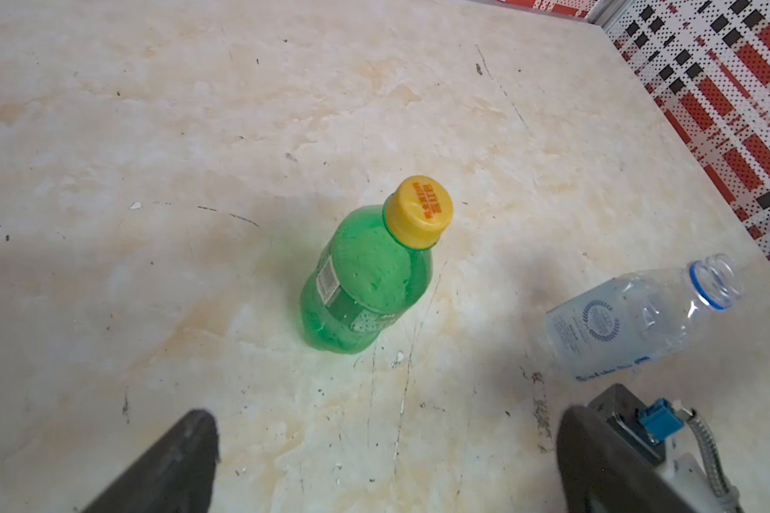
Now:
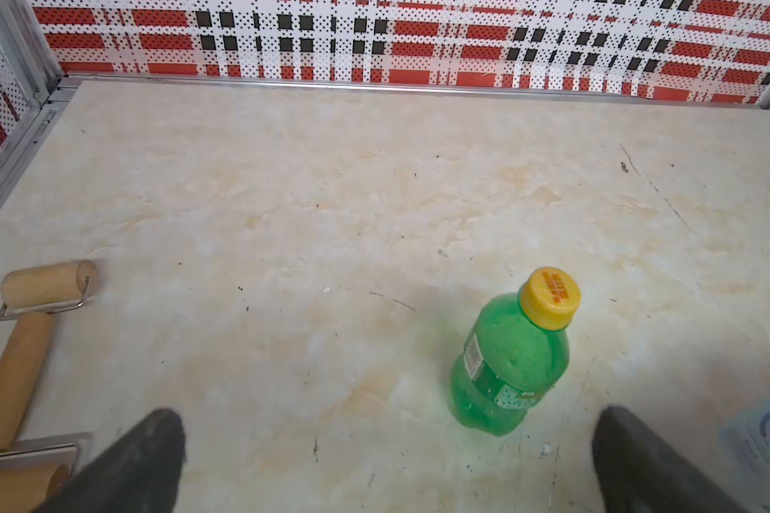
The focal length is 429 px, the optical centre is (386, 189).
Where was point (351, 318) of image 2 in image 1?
[173, 239]
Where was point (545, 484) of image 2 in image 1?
[397, 392]
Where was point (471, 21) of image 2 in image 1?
out of view
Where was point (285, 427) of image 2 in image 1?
[78, 389]
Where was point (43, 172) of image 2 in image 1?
out of view
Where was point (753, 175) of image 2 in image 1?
[580, 84]
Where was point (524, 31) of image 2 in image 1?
out of view
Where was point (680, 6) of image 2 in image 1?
out of view
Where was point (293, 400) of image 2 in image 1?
[90, 352]
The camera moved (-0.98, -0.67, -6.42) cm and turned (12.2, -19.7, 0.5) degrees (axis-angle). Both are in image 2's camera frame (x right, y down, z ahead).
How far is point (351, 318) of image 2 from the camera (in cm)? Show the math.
Match in image 1: (173, 239)
Lens distortion: small, but non-square pixels can throw off triangulation
Depth ≈ 38.9 cm
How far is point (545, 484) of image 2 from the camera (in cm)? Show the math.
Match in image 1: (397, 392)
Lens distortion: small, but non-square pixels can throw off triangulation
Depth ≈ 31.6 cm
